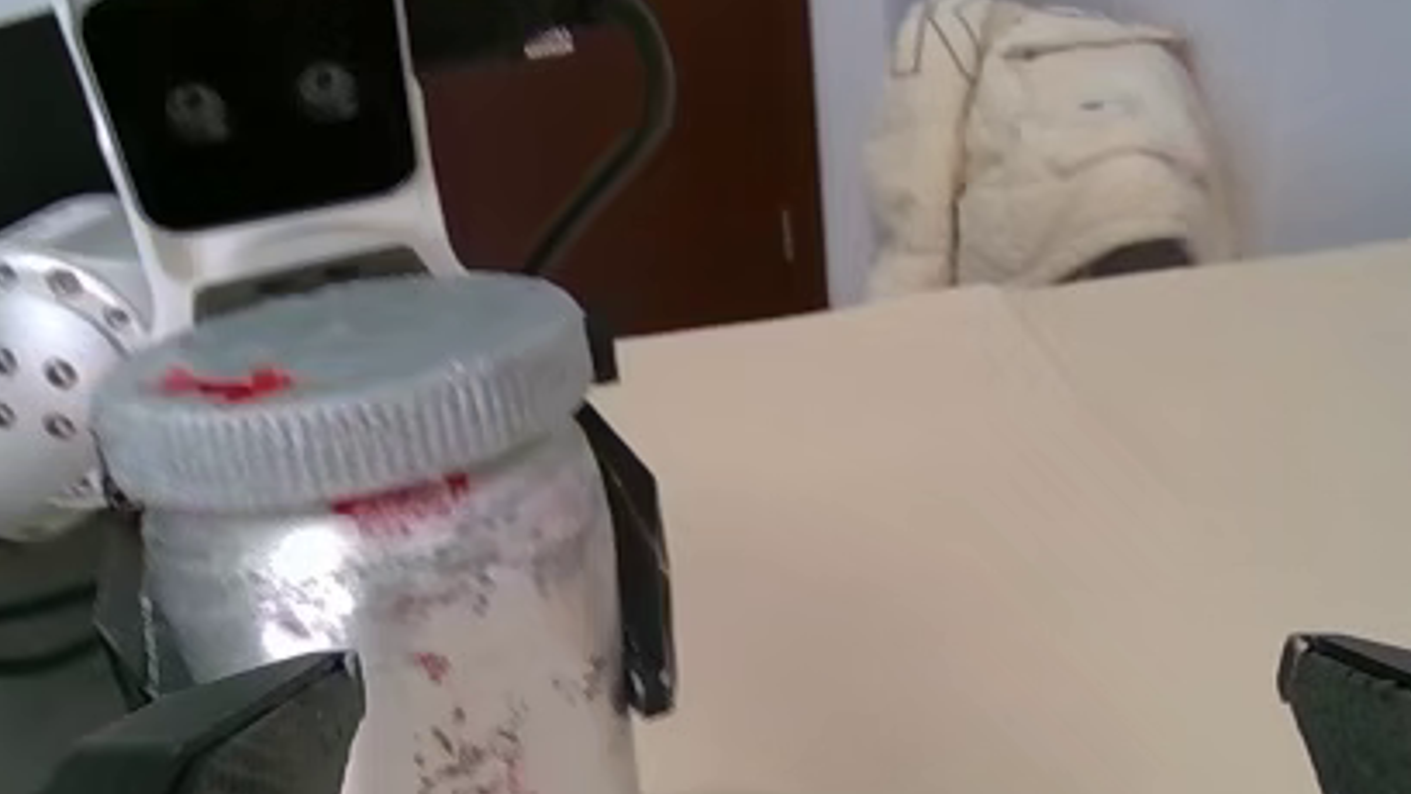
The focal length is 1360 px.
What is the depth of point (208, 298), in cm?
19.6
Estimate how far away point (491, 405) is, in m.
0.14
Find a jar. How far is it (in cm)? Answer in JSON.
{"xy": [357, 464], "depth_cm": 13.3}
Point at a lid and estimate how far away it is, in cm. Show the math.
Location: (357, 388)
Endpoints: (102, 443), (585, 341)
Size in pixels = sqrt((585 - 102)^2 + (443 - 341)^2) = 494 px
True size: about 5.1 cm
Distance from the camera = focal length * true size / size in pixels = 1360 * 5.1 / 494 = 14.0 cm
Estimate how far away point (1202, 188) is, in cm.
117.1
